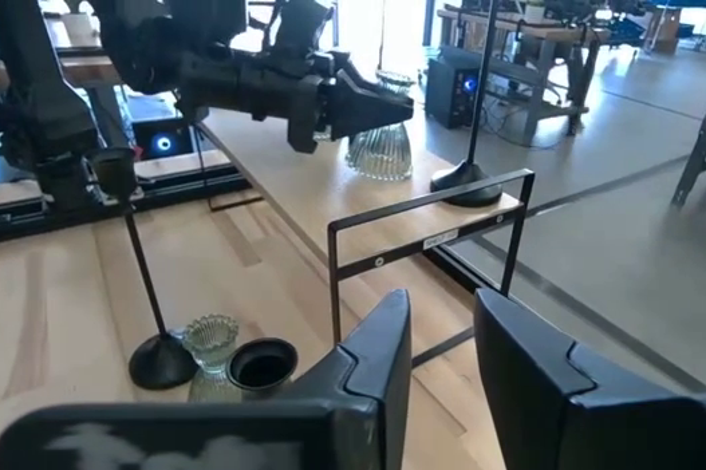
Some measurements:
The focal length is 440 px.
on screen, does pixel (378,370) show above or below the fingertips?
below
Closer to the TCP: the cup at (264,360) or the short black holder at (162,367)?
cup
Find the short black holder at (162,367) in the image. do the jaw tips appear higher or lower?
higher
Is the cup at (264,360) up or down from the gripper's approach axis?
down
